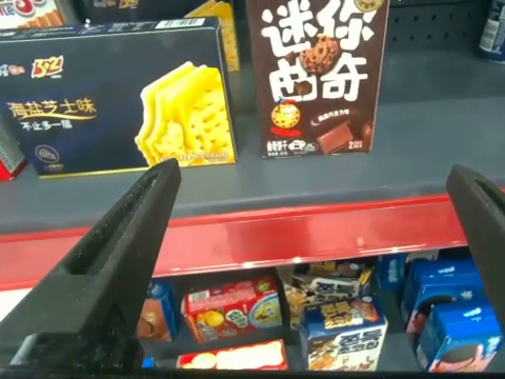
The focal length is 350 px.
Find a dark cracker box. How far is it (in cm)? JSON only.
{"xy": [107, 100], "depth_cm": 23.7}
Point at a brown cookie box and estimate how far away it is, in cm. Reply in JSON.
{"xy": [316, 74], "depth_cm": 23.9}
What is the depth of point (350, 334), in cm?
44.2
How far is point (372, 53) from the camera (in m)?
0.234
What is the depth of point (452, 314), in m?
0.481
